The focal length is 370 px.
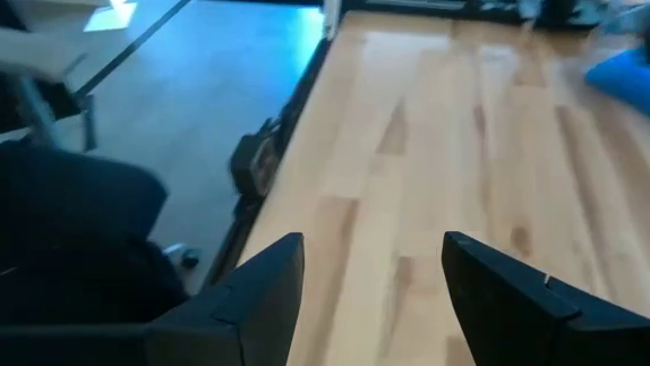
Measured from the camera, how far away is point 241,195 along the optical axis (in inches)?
14.60

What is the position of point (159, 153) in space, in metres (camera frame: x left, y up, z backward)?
(0.793, 0.141, -1.792)

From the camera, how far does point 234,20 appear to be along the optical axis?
106.32 inches

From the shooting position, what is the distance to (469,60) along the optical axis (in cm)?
53.9

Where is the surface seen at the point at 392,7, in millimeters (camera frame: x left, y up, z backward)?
(-120, 311, -642)

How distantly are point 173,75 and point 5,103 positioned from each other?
1379 mm

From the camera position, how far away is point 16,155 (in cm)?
85.0

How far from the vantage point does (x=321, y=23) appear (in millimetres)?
631

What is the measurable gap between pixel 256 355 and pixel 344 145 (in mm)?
371

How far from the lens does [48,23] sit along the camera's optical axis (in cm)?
277.2

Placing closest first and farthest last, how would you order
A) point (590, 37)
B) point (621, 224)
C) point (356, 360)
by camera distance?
1. point (356, 360)
2. point (621, 224)
3. point (590, 37)

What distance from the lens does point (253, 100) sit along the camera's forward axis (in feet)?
6.714

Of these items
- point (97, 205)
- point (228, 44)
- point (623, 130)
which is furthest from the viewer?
point (228, 44)

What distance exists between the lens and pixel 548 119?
44.3 centimetres

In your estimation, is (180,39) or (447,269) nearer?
(447,269)

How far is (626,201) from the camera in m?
0.355

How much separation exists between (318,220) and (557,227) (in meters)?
0.230

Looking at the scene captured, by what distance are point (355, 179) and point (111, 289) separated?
1.599 feet

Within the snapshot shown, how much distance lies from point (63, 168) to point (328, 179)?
0.713m

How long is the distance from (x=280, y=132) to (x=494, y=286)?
39.4 centimetres

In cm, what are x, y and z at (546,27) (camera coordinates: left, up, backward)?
(-36.8, 25.8, -58.8)

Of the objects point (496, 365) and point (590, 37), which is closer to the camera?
point (496, 365)

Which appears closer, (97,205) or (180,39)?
(97,205)
